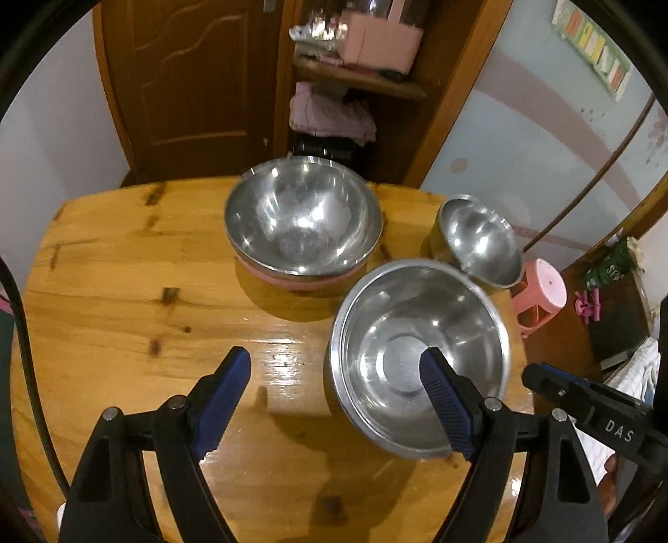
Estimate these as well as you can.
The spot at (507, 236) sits 0.236 meters from the camera.
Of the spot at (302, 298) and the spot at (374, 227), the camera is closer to the spot at (374, 227).
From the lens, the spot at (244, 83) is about 0.810 meters away.
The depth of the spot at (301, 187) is 0.214 meters.
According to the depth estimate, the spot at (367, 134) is 0.742 meters from the camera.
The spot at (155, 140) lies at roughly 0.946 meters from the camera.
